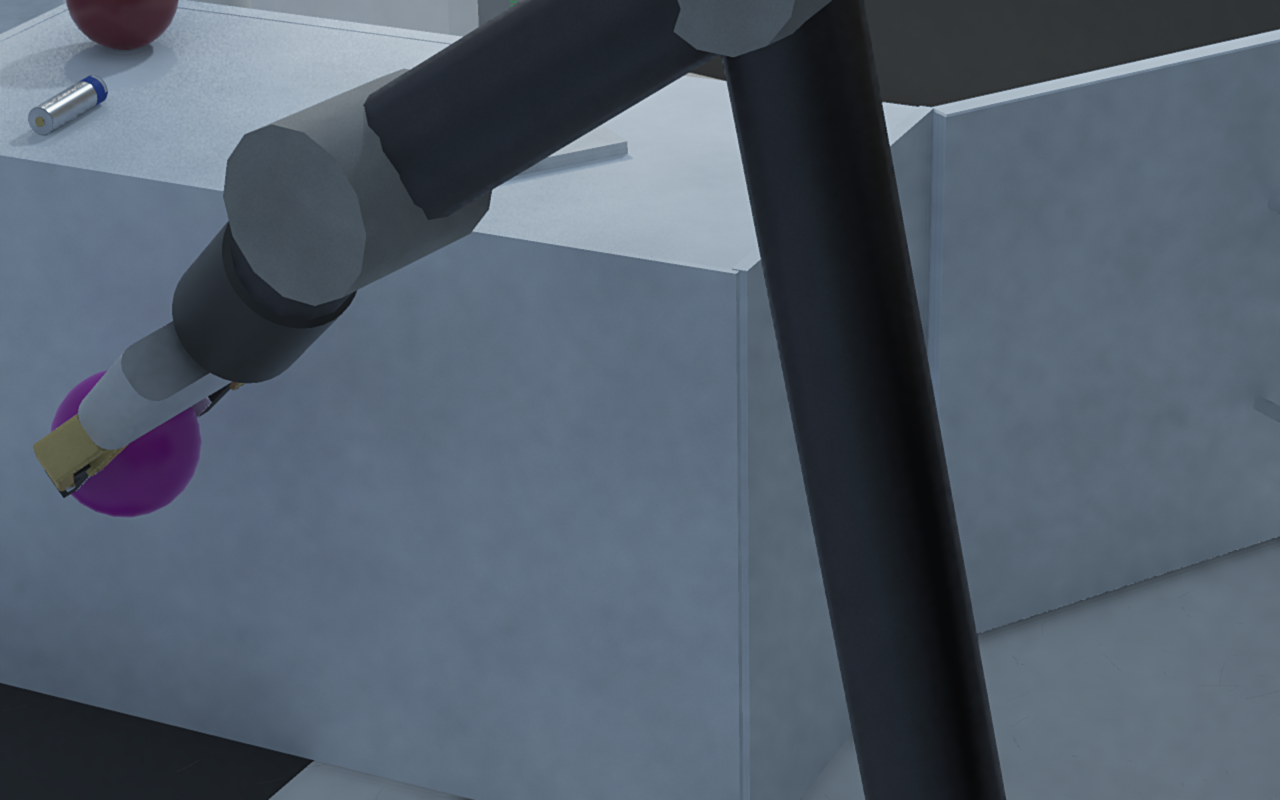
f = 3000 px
(1) how far between the point at x=161, y=582 and the battery seen at x=67, y=105
Solution: 0.24 metres
(2) how far between the point at x=512, y=194 and the point at x=732, y=682
Solution: 0.24 metres
(3) how far between the point at x=644, y=119 and the point at x=419, y=425
Solution: 0.19 metres
(4) how far between the point at x=354, y=723 and the point at x=9, y=613
Solution: 0.20 metres
(5) Say whether the battery seen at x=67, y=105 is located less than 2 metres from the camera that shot this. True or false?
Solution: true
(6) Camera-to-point at x=732, y=682 range?
Solution: 1.34 metres
(7) What's the camera's distance to the point at x=419, y=425?
Solution: 1.36 metres
